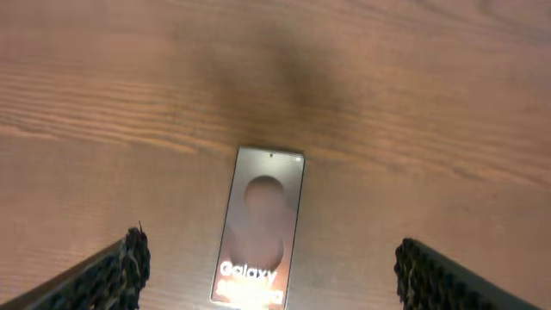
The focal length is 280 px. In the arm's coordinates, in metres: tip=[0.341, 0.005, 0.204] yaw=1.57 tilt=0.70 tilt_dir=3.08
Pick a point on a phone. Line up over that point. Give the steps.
Phone: pixel (264, 214)
Spot straight below the gripper: (266, 235)
Offset right in the picture ≈ -0.003 m
Offset up in the picture ≈ 0.020 m
Picture right, in the arm's axes = (cos(yaw), sin(yaw)) = (cos(1.57), sin(1.57)) = (0.001, 1.000)
Picture up, in the arm's axes = (-sin(yaw), cos(yaw)) = (-1.000, 0.001)
Move = offset right * picture right + offset up * picture up = -0.003 * (0.001, 1.000) + 0.020 * (-1.000, 0.001) = (-0.020, -0.003) m
Target = tip + move = (0.341, 0.005) + (-0.020, -0.003) = (0.321, 0.002) m
Distance to move = sqrt((-0.020)^2 + (-0.003)^2) = 0.02022 m
Already lined up (within 0.02 m)? 0.02022 >= 0.02, so no
